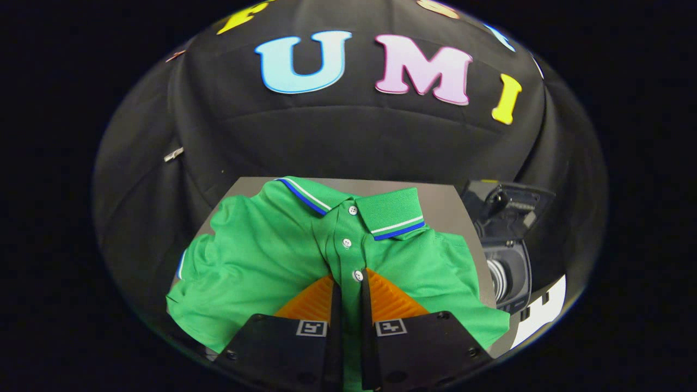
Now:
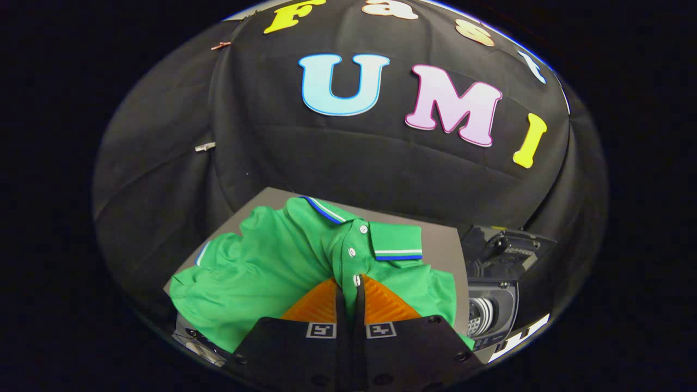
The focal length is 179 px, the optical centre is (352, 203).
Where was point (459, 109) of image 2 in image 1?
[430, 72]
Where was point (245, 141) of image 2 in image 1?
[213, 138]
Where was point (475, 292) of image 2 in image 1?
[483, 253]
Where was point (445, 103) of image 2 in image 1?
[415, 67]
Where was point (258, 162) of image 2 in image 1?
[230, 156]
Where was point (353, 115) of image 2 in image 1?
[321, 89]
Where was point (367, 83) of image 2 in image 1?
[330, 57]
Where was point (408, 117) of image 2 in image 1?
[379, 84]
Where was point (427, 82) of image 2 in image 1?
[393, 49]
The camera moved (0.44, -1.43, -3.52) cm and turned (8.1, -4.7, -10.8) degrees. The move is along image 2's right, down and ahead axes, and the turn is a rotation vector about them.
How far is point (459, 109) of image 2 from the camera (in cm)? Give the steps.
Match in image 1: (430, 72)
Lens distortion: too large to triangulate
Estimated depth ≈ 49.8 cm
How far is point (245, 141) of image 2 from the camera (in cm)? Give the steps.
Match in image 1: (213, 138)
Lens distortion: too large to triangulate
Estimated depth ≈ 70.5 cm
